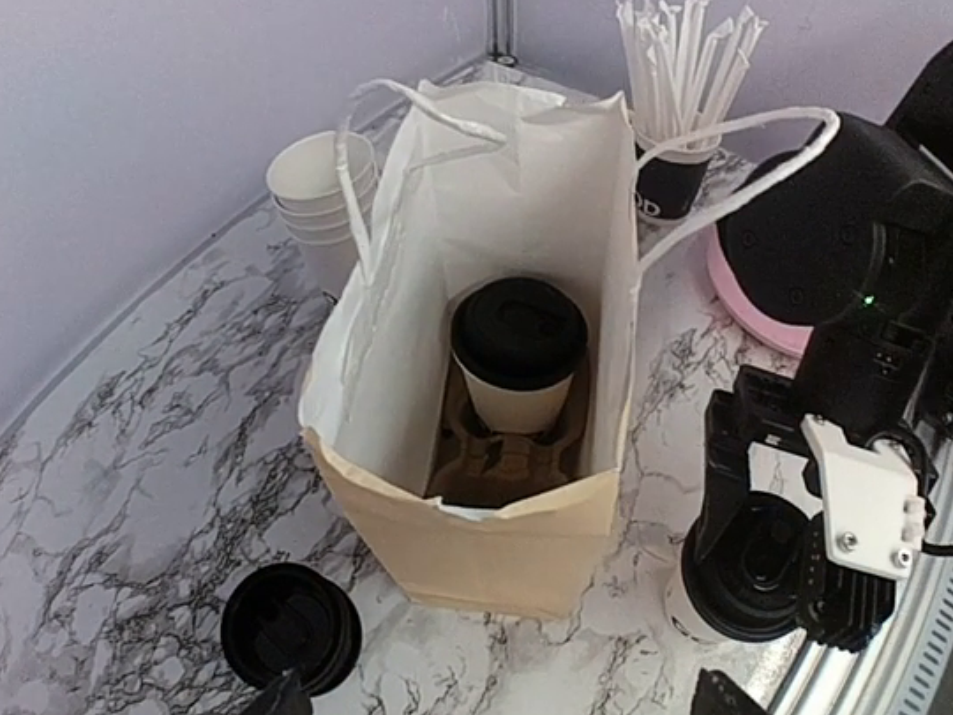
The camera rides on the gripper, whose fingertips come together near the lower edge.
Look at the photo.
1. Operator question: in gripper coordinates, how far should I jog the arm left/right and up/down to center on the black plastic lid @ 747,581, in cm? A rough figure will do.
right: 14 cm, down: 12 cm
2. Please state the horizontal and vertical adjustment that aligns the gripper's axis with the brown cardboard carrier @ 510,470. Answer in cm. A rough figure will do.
right: 1 cm, down: 13 cm
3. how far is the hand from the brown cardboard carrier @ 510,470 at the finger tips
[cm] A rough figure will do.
33 cm
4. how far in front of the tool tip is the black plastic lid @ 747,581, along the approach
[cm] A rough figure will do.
16 cm
